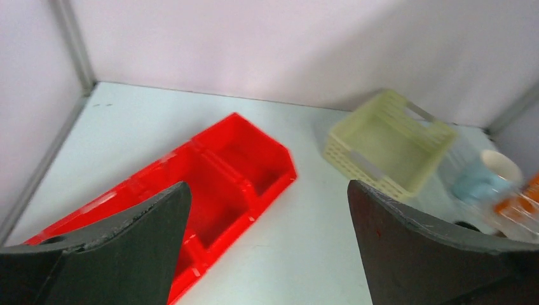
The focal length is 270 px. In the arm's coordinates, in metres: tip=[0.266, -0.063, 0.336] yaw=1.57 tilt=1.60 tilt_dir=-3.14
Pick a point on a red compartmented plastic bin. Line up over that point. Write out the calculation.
Red compartmented plastic bin: at (257, 165)
Where the gripper would land: below the image
Error right in the image ≈ 0.033 m
Error up in the image ≈ 0.282 m
Image right, in the arm's axes = (cos(yaw), sin(yaw)) = (cos(1.57), sin(1.57)) = (0.001, 1.000)
Image up, in the arm's axes = (-sin(yaw), cos(yaw)) = (-1.000, 0.001)
Move = error right × image right + error up × image up = 0.033 × (0.001, 1.000) + 0.282 × (-1.000, 0.001) = (-0.282, 0.033) m
Goal = tip + move = (0.266, -0.063) + (-0.282, 0.033) = (-0.016, -0.030) m
Length of the move = √((-0.282)² + 0.033²) = 0.284 m
Already lined up (within 0.02 m)? 0.284 ≥ 0.02, so no
